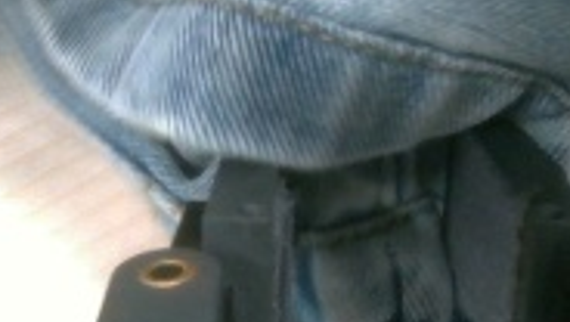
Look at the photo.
Input: Check: the surface at [13, 147] nearer than 0.068 meters to camera? Write 1 for yes and 0 for no.
Output: 0
Input: ok so the surface at [506, 153] and the surface at [57, 255], which one is further away from the camera in this shot
Output: the surface at [57, 255]
Input: How far away from the viewer does the surface at [342, 38] sit?
Output: 0.076 meters
Input: How far do you reckon the surface at [314, 243] is from the surface at [60, 292]?
Output: 0.065 meters
Input: The surface at [13, 147] is how far from the surface at [57, 255]?
Output: 0.027 meters
Input: Give me the range from the camera to the surface at [298, 17].
Output: 0.076 meters
Input: How much more distant than the surface at [314, 243] is the surface at [60, 292]?
Output: 0.041 meters
